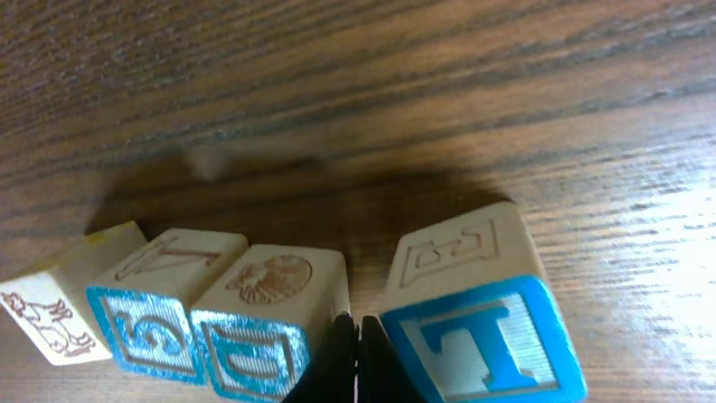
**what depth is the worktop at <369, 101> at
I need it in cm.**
8.7 centimeters, roughly.

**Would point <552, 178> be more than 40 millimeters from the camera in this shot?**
Yes.

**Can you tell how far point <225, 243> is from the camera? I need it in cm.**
The camera is 10.7 centimeters from point <225, 243>.

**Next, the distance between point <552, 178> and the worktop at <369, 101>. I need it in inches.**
About 1.8 inches apart.

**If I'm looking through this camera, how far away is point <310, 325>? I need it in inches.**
Estimated at 3.0 inches.

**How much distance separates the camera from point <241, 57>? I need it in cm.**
Estimated at 9.1 centimeters.

